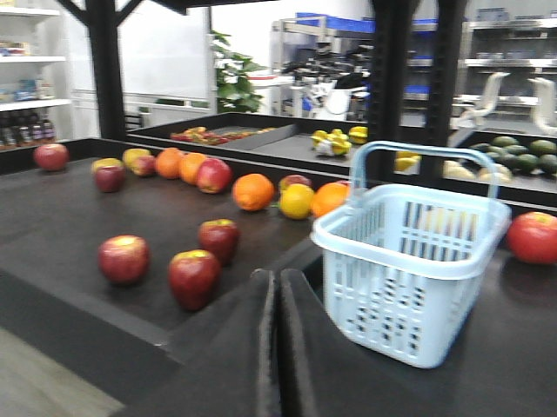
<question>Pretend the robot grabs the basket handle and brings it to the darker red apple. Does the gripper carry it left or right in the frame?</question>
<answer>left</answer>
<question>To reach the slotted basket at (411, 261) in this image, which way should the basket handle go vertically?</question>
<answer>down</answer>
<question>Estimate the width of the darker red apple: is it above 3.9 cm? (Y/N)</question>
<answer>Y</answer>
<question>With fingers that open to 10 cm, is the yellow fruit at (294, 203) narrow enough for the gripper to close around it? (Y/N)</question>
<answer>Y</answer>
<question>Reply with right or left: which side of the slotted basket at (411, 261) is the darker red apple on in the image?</question>
<answer>left</answer>
<question>In comparison to the yellow fruit at (294, 203), how is the slotted basket at (411, 261) placed relative to the camera: closer or farther?</question>
<answer>closer</answer>
